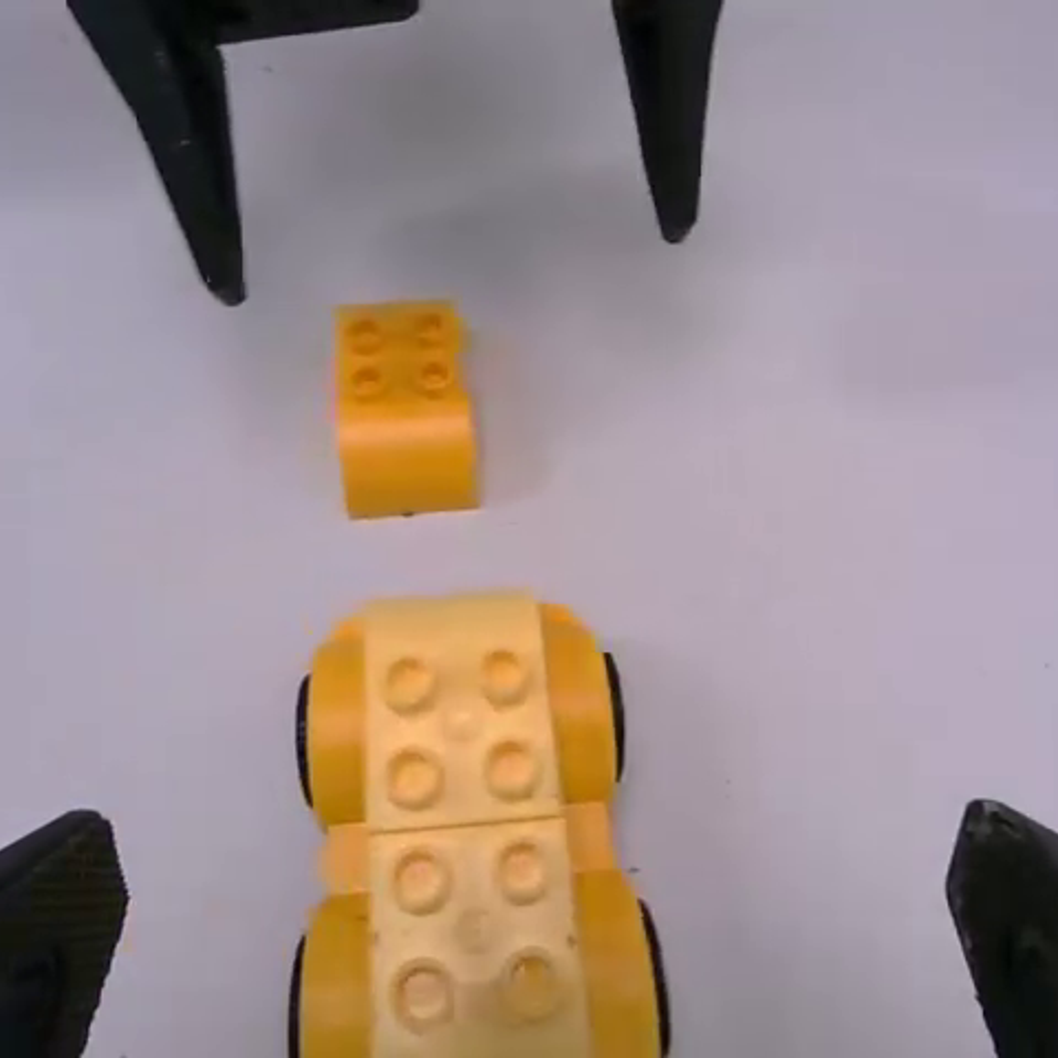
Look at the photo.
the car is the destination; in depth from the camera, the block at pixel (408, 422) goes closer
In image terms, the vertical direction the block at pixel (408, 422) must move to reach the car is down.
